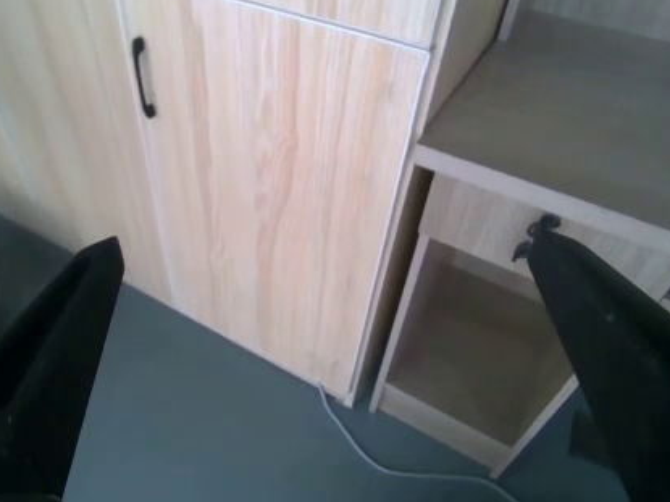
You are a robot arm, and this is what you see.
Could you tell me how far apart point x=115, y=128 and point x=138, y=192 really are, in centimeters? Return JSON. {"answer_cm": 12.4}
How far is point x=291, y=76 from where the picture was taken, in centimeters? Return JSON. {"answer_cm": 62.8}
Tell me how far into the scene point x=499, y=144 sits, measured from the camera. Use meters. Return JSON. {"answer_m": 0.632}
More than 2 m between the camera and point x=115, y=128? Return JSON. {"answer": false}
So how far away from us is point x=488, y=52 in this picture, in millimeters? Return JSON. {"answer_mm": 775}
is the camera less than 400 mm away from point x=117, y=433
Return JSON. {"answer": false}
